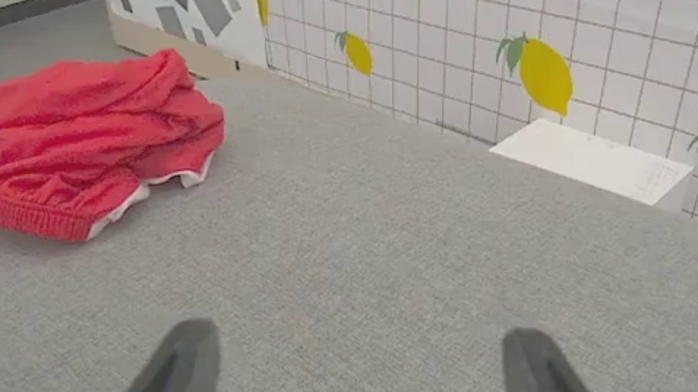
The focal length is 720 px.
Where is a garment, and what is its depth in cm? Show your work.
Pixel: (82, 130)
Edge pixels: (33, 75), (108, 222)
Size in the image = sqrt((108 - 33)^2 + (222 - 75)^2) = 165 px
True size ≈ 9.2 cm
Distance = focal length * true size / size in the image = 720 * 9.2 / 165 = 40.1 cm
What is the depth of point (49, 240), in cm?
40.1
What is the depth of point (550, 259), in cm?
36.5
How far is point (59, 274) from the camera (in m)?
0.375
